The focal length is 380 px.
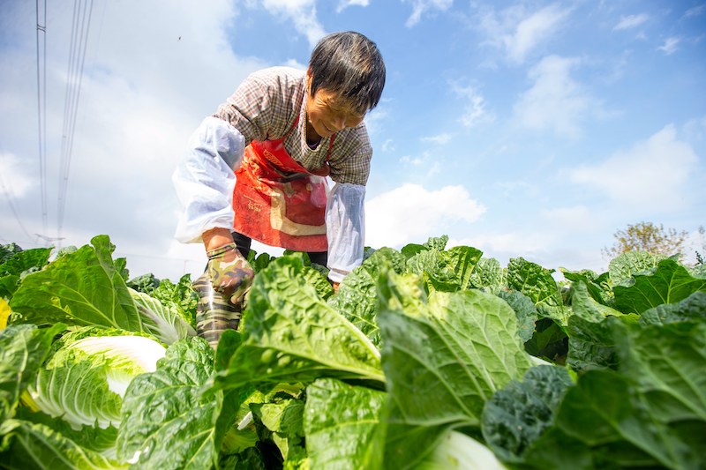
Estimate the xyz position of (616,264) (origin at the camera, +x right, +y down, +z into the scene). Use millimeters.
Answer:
(2225, 253, 3219)

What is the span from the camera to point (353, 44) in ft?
9.00

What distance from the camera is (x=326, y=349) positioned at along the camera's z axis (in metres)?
1.05

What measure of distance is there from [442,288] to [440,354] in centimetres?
89

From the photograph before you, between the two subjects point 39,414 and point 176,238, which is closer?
point 39,414

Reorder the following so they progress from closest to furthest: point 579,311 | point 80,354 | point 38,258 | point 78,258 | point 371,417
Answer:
point 371,417 < point 579,311 < point 80,354 < point 78,258 < point 38,258

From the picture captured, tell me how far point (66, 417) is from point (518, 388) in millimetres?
1460

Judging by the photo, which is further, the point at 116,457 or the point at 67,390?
the point at 67,390

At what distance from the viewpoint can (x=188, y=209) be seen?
2.42 m

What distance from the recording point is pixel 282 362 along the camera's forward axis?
998mm

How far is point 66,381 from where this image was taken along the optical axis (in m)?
1.41

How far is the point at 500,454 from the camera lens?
76 cm

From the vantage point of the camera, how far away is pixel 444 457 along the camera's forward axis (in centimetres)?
83

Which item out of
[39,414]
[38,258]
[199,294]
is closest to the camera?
[39,414]

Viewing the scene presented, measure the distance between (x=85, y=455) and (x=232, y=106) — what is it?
2426mm

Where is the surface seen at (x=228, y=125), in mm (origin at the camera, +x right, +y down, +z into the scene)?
(-897, -786, 2736)

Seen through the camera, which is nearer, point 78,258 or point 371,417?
point 371,417

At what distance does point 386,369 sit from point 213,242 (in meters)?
1.89

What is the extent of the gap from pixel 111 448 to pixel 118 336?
0.77m

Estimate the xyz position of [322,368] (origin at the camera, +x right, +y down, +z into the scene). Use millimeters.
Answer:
(-83, 362, 1034)

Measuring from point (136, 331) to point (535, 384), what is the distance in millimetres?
2293

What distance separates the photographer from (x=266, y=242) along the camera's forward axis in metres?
4.00

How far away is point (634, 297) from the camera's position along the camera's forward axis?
1.96m
